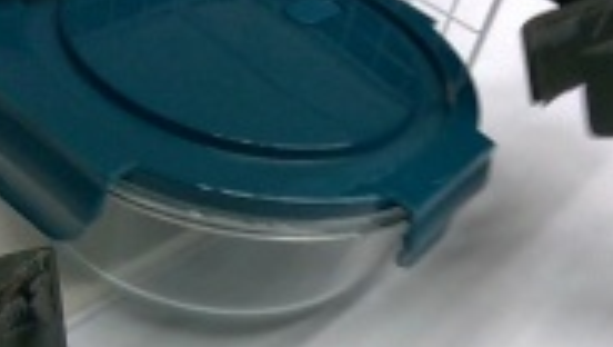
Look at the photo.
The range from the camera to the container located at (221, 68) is 0.212 m.
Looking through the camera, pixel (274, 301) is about 0.205 m away.
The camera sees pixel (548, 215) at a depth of 0.335 m.
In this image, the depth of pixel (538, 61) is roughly 0.209 m.
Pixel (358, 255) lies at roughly 0.197 m from the camera.
